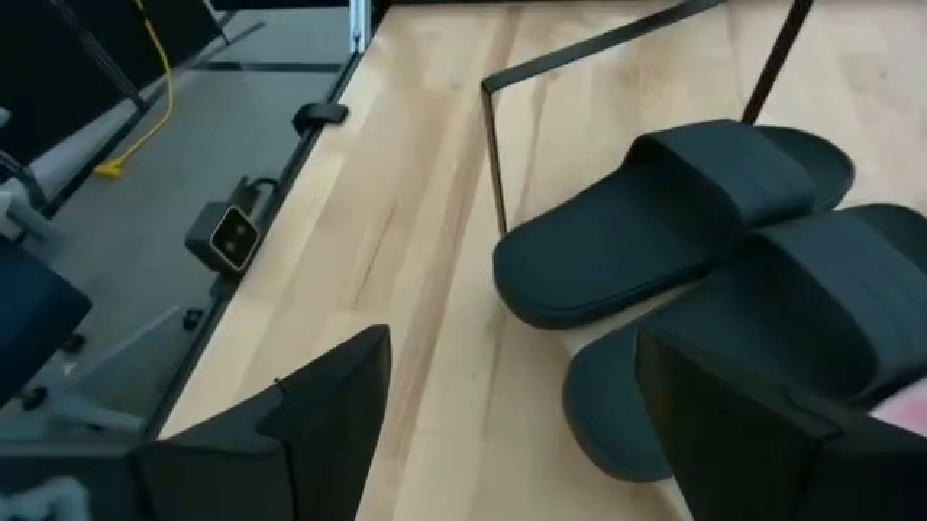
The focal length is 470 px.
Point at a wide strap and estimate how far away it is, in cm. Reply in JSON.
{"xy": [726, 151], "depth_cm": 27.1}
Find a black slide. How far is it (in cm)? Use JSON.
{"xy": [716, 178], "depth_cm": 25.8}
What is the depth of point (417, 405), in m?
0.317
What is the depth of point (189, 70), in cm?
216.4
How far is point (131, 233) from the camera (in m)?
1.606
